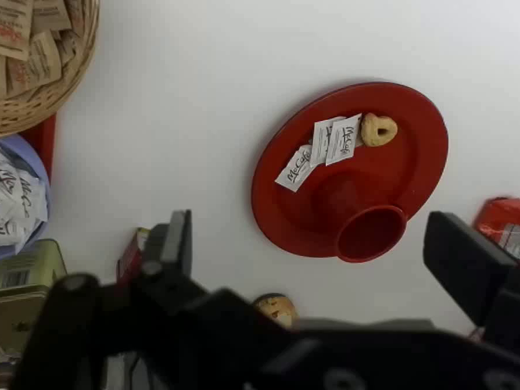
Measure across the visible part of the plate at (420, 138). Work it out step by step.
Actual size ≈ 25.6 cm
Edges: (254, 213), (442, 119)
Size in pixels = √((442 − 254)² + (213 − 119)²) = 210 px
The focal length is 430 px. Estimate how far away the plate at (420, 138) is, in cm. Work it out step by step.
Depth = focal length × actual size ÷ size in pixels = 430 × 25.6 ÷ 210 = 52.4 cm
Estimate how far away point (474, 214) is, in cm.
63.0
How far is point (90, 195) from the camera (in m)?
0.497
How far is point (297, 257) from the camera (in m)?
0.614
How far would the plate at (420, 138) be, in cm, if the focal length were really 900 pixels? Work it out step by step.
Depth = focal length × actual size ÷ size in pixels = 900 × 25.6 ÷ 210 = 109.7 cm
